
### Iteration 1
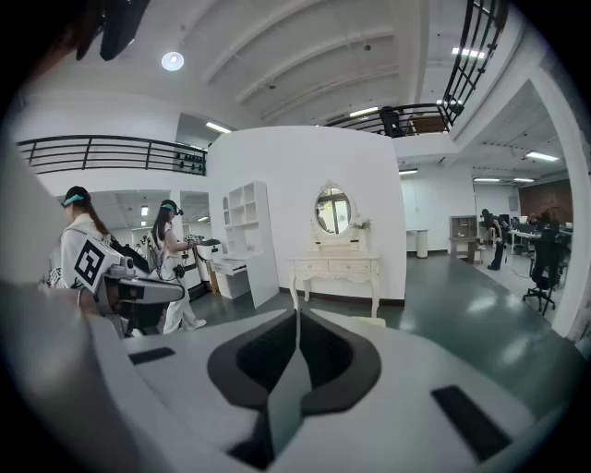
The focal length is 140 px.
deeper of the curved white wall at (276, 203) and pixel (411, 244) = pixel (411, 244)
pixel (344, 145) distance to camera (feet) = 4.5
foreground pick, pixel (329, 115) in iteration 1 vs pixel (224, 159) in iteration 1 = pixel (224, 159) in iteration 1

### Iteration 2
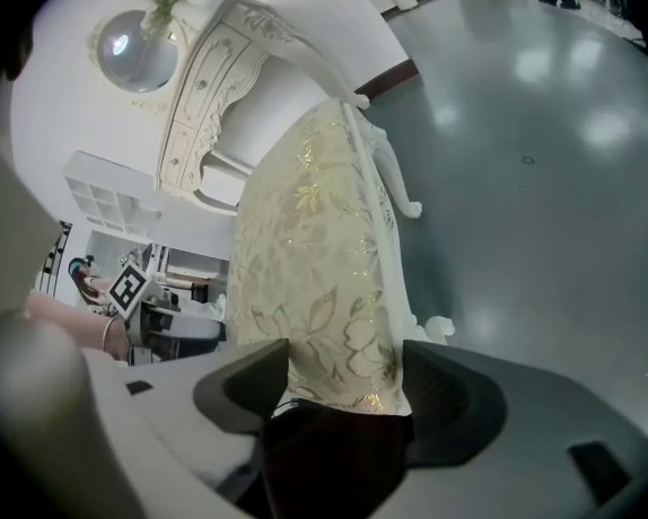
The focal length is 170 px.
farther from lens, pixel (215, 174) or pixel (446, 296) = pixel (215, 174)
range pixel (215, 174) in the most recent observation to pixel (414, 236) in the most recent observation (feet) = 5.0
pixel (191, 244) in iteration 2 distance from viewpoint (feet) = 4.3
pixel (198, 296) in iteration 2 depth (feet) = 7.2
